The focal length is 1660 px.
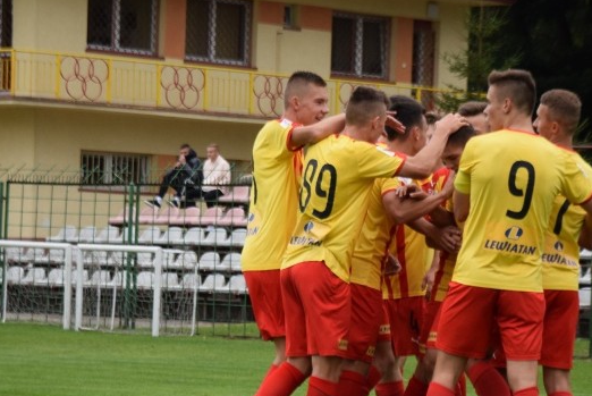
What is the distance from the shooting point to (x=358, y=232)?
28.5 ft

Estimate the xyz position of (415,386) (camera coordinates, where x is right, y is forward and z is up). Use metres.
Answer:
(0.66, 9.16, -1.05)

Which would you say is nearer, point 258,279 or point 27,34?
point 258,279

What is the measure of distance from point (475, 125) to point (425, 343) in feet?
4.33

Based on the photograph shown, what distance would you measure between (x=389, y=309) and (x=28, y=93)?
81.3 feet

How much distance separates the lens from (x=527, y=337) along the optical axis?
8.16m

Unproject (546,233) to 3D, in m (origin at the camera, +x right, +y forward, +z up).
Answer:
(1.28, 8.43, -0.18)

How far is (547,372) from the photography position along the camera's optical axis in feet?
28.0

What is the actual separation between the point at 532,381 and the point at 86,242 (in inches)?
688

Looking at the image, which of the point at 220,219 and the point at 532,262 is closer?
the point at 532,262

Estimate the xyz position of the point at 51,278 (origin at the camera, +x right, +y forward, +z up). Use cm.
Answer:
(-336, 2293, -111)

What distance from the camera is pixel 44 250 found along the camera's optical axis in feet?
81.2

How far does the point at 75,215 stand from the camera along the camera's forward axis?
30.3 meters

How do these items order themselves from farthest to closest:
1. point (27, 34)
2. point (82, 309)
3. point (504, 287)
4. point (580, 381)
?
point (27, 34), point (82, 309), point (580, 381), point (504, 287)

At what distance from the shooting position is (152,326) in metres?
20.7

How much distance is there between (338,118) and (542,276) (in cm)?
137

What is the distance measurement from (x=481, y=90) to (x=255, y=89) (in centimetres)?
534

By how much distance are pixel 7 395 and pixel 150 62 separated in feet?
74.6

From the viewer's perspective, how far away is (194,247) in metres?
23.2

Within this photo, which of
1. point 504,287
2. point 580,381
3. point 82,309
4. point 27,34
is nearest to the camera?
point 504,287

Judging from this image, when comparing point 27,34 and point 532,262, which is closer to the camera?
point 532,262

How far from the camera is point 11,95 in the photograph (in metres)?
33.0

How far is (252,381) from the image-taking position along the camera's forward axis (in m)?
14.7
